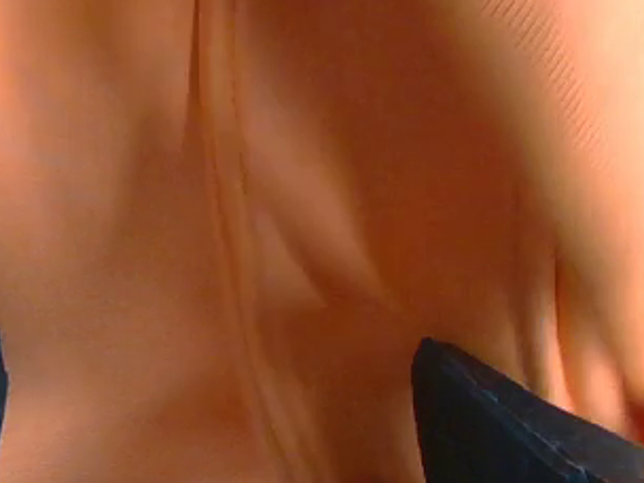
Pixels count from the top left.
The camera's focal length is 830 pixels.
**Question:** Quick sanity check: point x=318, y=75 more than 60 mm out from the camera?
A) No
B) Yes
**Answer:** B

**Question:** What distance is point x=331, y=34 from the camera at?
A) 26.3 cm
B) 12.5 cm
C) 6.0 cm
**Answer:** B

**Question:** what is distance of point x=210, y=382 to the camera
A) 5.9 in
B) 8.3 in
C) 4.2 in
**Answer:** A

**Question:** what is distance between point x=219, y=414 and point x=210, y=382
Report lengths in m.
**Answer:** 0.007 m.

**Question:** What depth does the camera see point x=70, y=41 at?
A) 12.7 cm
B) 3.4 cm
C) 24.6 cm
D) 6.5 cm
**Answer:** A

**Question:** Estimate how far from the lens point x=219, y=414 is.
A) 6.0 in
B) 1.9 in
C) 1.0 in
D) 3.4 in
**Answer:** A

